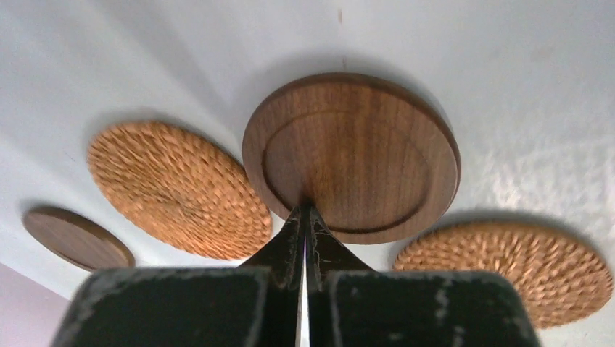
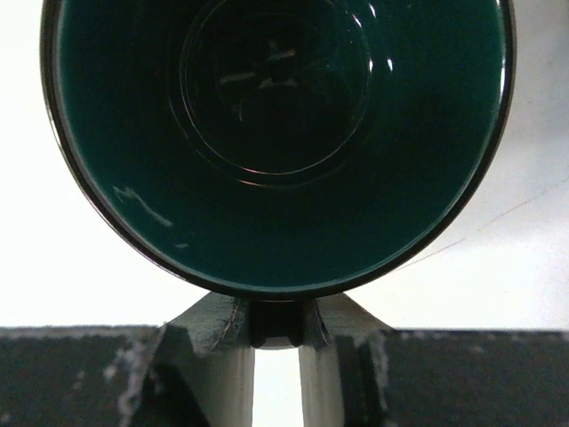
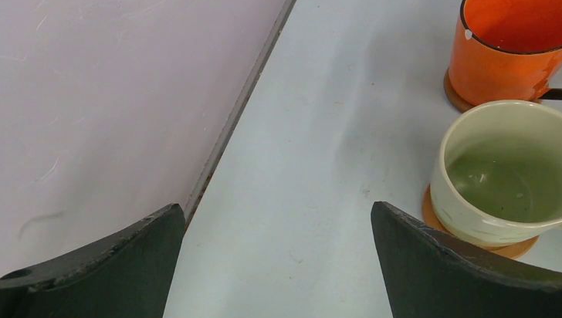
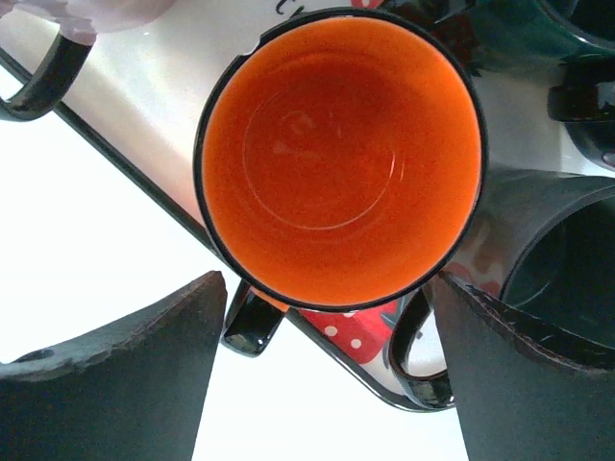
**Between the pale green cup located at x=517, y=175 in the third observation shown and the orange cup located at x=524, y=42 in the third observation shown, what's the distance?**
~129 mm

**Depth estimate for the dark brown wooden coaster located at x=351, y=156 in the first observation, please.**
About 120 mm from the camera.

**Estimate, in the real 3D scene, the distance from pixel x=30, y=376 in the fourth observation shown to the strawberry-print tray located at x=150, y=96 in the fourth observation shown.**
They're about 160 mm apart.

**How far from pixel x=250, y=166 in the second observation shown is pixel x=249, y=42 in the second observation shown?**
The distance is about 46 mm.

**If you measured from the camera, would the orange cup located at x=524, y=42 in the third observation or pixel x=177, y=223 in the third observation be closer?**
Pixel x=177, y=223 in the third observation, I think.

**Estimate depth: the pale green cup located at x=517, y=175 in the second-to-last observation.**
I'd estimate 270 mm.

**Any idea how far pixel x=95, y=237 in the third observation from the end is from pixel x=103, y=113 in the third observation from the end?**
They're about 109 mm apart.

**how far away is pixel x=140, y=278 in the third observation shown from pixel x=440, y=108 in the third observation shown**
approx 324 mm

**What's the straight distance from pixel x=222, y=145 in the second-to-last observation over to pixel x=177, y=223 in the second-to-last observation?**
That's roughly 270 mm.

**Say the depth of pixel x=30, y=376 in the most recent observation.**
Its depth is about 57 mm.

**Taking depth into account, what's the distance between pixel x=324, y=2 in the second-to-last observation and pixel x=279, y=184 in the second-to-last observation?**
Roughly 266 mm.

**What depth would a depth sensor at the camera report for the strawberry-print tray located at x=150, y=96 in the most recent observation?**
That's 191 mm.

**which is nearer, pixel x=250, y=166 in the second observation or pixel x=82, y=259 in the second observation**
I'd say pixel x=250, y=166 in the second observation.

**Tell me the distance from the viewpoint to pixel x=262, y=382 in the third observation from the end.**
Roughly 230 mm from the viewpoint.

